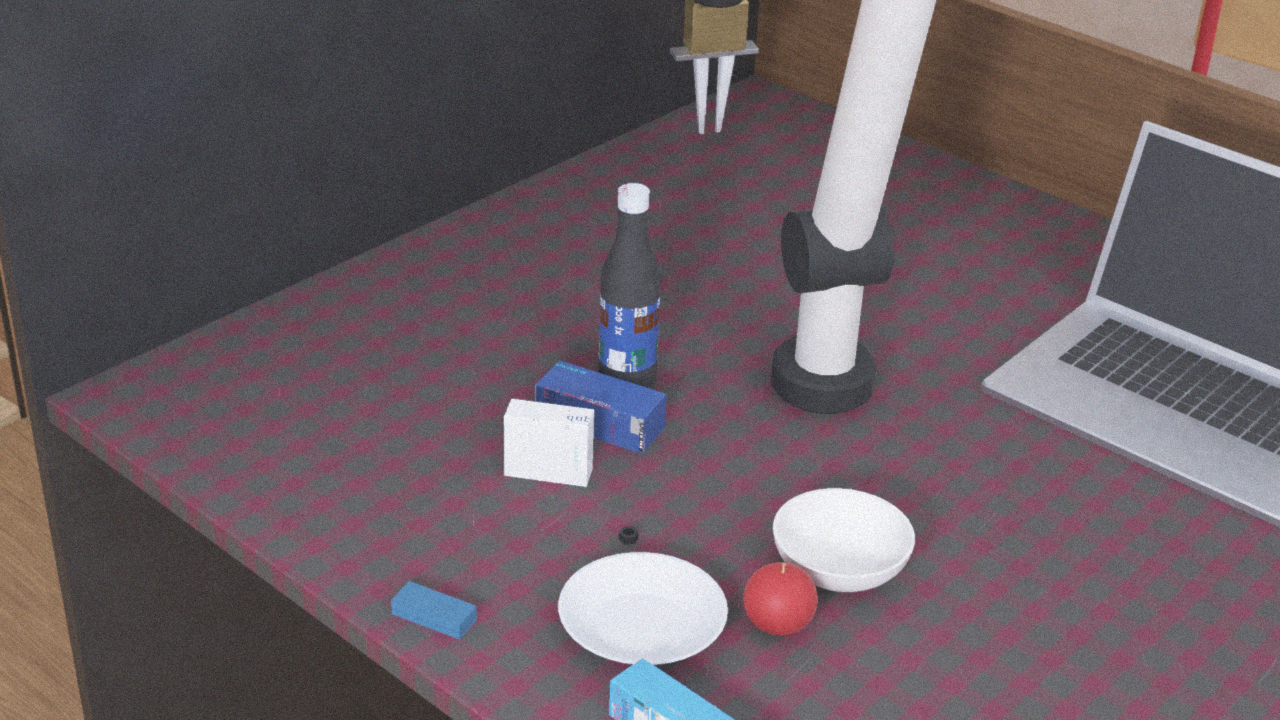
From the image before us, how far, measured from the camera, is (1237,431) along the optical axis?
1880 millimetres

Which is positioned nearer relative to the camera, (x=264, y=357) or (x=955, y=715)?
(x=955, y=715)

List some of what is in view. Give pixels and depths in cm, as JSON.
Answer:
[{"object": "bottle", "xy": [630, 295], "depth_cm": 183.5}, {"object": "box", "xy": [548, 442], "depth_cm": 176.8}]

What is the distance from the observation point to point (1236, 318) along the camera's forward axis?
1.983 meters

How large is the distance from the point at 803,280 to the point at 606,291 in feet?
0.638

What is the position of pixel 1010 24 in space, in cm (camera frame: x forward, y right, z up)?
(225.8, 44.8, 40.6)

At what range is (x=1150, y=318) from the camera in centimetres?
204.3

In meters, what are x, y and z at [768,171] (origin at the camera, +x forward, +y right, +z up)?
(2.341, 0.161, 0.236)

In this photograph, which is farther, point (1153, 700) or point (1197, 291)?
point (1197, 291)

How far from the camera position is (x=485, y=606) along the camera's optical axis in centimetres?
164.1

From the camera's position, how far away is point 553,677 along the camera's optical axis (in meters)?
1.569

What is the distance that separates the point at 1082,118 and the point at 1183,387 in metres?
0.437

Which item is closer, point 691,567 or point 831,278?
point 691,567

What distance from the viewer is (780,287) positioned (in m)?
2.109

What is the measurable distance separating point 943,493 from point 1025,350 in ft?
0.876

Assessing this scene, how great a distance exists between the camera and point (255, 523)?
5.665ft

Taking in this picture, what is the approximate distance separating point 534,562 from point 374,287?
50.9 cm

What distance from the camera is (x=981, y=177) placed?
234.7 centimetres
